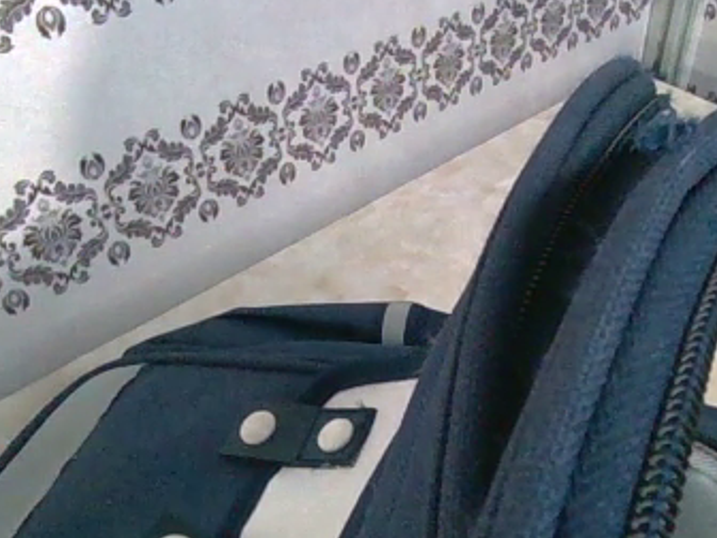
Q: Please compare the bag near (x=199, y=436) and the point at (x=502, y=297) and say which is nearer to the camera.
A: The point at (x=502, y=297).
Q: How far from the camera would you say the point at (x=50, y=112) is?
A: 17.0 inches.
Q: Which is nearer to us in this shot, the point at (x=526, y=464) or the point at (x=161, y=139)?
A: The point at (x=526, y=464).
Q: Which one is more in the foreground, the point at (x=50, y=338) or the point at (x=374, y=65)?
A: The point at (x=50, y=338).
